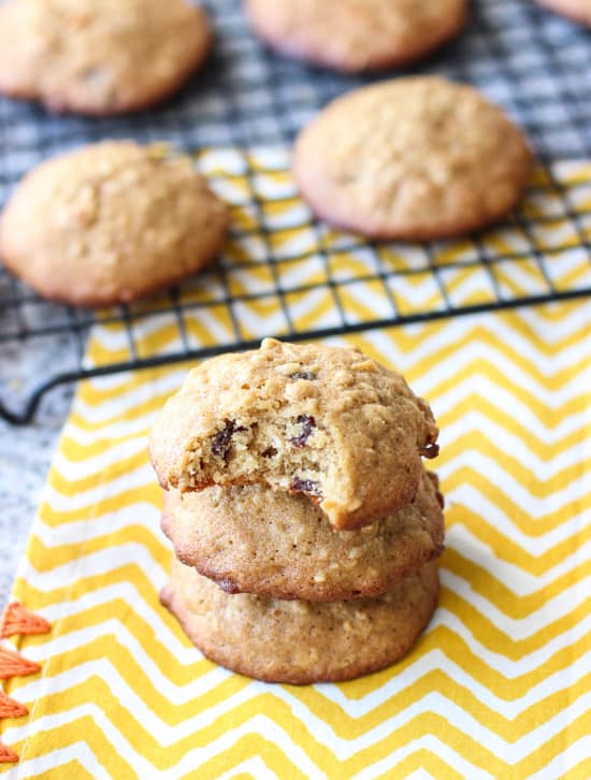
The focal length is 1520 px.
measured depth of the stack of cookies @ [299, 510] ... 36.7 cm
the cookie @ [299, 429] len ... 6.6 cm
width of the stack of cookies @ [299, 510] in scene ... 6.6 cm
